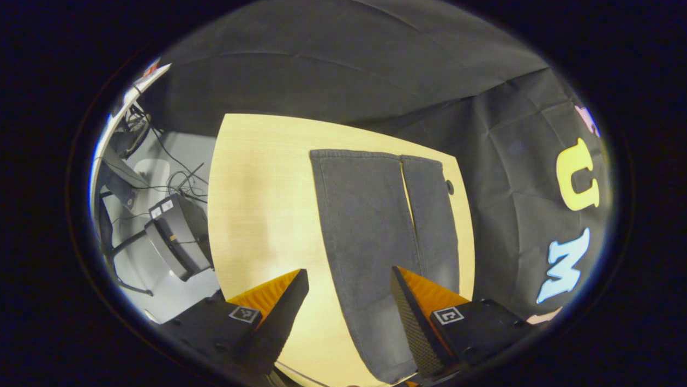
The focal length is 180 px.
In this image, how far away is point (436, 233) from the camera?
1.351 ft

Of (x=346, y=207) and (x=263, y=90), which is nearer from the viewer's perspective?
(x=346, y=207)

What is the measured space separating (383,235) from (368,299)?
155mm

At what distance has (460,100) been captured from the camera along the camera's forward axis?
711mm

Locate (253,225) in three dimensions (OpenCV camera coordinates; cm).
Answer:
(-13.8, 5.5, 23.7)

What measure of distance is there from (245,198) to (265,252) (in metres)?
0.100

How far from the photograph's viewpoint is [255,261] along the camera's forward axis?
0.722ft

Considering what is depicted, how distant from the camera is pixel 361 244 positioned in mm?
308

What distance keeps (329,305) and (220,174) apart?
315 millimetres

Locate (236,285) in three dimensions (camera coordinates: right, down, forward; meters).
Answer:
(-0.165, 0.159, 0.191)

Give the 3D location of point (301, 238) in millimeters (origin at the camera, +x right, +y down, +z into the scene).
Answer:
(-68, 83, 264)

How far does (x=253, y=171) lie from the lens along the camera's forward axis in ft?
0.849

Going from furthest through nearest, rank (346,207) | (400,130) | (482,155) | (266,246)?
(400,130) → (482,155) → (346,207) → (266,246)

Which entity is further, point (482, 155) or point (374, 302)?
point (482, 155)

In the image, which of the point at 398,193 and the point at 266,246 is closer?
the point at 266,246

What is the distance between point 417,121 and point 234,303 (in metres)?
1.222

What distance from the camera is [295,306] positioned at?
99mm

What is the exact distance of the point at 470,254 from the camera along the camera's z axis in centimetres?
48.7

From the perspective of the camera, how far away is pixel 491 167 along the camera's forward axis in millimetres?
591

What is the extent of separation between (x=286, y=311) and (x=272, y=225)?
187 millimetres

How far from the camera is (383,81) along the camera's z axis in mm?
633

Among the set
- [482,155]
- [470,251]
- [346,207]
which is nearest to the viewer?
[346,207]

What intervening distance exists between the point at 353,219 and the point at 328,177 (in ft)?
0.331
